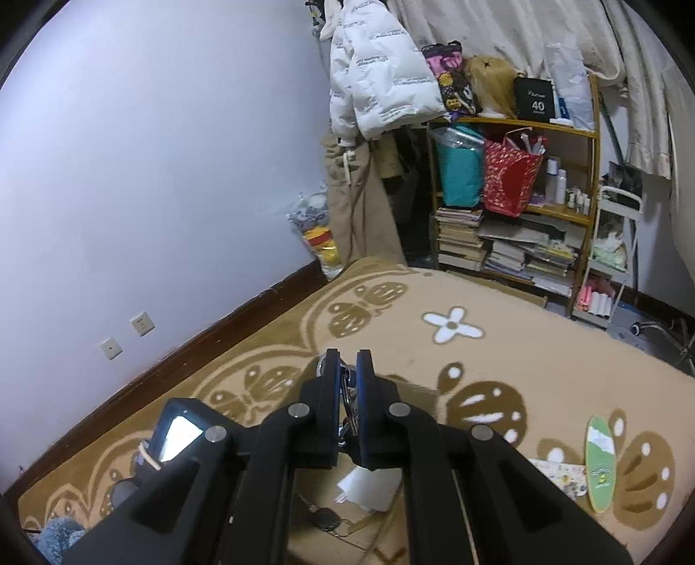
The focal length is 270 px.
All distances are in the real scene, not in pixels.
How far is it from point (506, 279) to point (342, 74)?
103.6 centimetres

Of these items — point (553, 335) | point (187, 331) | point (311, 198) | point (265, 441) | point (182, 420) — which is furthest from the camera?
point (311, 198)

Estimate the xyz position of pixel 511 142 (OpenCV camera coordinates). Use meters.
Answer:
(0.544, -0.480, 0.662)

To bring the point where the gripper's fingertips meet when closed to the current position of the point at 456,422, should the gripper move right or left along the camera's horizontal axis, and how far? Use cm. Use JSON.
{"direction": "right", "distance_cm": 13.9}

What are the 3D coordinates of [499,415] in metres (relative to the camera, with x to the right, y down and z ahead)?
(0.199, 0.163, 0.277)

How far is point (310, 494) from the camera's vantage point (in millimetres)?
245

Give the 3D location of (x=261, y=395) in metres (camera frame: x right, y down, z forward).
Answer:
(-0.135, 0.171, 0.393)

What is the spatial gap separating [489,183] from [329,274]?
86.5cm

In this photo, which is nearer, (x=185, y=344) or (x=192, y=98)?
(x=192, y=98)

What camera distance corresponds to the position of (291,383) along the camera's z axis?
399mm

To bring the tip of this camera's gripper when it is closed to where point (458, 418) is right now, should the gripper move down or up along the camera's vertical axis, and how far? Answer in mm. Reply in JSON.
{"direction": "down", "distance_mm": 129}

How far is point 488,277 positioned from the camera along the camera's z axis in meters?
1.074

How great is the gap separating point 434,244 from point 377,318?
0.793m

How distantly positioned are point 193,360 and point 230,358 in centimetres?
81.2

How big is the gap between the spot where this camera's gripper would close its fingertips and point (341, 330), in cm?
36.3

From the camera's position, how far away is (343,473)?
263 millimetres

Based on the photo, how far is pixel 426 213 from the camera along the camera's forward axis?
3.789ft

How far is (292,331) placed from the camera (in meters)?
0.512

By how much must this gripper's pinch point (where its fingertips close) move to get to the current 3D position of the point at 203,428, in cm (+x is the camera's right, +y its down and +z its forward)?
(-9.7, 5.7, 1.4)

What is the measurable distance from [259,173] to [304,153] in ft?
0.846

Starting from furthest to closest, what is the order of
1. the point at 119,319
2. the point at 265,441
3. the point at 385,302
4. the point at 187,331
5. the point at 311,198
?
the point at 311,198, the point at 187,331, the point at 119,319, the point at 385,302, the point at 265,441

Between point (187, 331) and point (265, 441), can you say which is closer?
point (265, 441)

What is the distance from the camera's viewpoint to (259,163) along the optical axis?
3.515 feet

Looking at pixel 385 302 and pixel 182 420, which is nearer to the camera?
pixel 182 420

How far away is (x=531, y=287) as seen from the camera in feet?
3.138

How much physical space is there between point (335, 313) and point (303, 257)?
0.900 meters

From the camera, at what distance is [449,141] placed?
81.3cm
